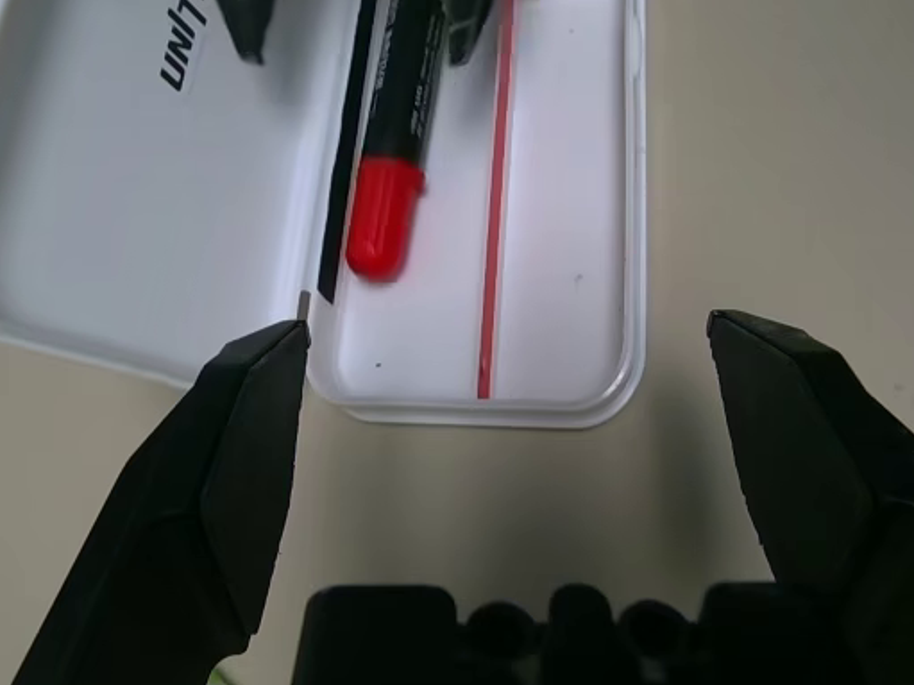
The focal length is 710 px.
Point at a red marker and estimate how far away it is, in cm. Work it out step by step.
Pixel: (385, 151)
Endpoints: (375, 88), (433, 99)
Size in the image = √((433 - 375)² + (99 - 88)²) = 59 px
True size ≈ 1.7 cm
Distance from the camera = focal length × true size / size in the image = 710 × 1.7 / 59 = 20.5 cm
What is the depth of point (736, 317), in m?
0.12
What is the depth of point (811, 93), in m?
0.18
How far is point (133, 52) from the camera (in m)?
0.16
